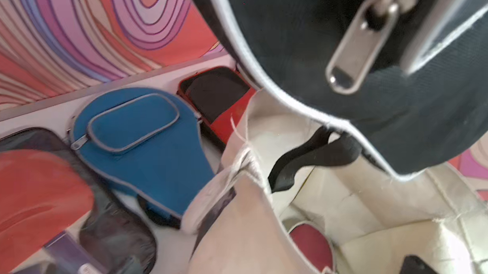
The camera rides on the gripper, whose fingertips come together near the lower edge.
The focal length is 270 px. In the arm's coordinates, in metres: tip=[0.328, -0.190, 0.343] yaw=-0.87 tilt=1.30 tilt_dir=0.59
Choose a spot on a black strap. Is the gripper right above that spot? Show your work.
Black strap: at (339, 153)
Spot straight below the gripper: below the image
Gap right in the image ≈ 0.047 m
Gap up in the image ≈ 0.071 m
Image right, in the arm's axes = (cos(yaw), sin(yaw)) = (cos(-0.87), sin(-0.87)) = (0.645, -0.764)
Image up, in the arm's axes = (-sin(yaw), cos(yaw)) = (0.764, 0.645)
Move = gap right × image right + gap up × image up = 0.047 × (0.645, -0.764) + 0.071 × (0.764, 0.645) = (0.085, 0.010) m
Goal = tip + move = (0.328, -0.190) + (0.085, 0.010) = (0.413, -0.180) m
Distance to move = √(0.085² + 0.010²) = 0.086 m
Lined up (within 0.02 m)? 0.086 ≥ 0.02, so no
